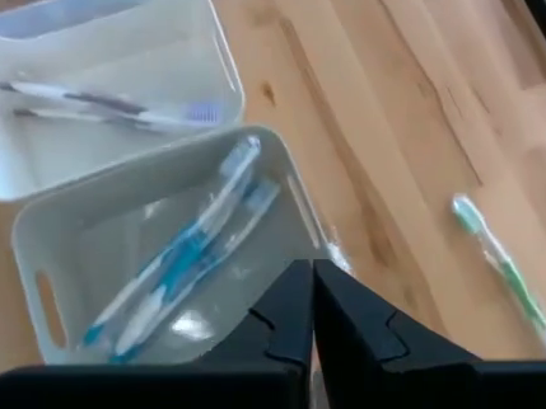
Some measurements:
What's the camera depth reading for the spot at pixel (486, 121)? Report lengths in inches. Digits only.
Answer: 15.0
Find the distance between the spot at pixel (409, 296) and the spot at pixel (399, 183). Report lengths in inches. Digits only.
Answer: 3.9
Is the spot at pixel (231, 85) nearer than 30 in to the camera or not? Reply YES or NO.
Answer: YES
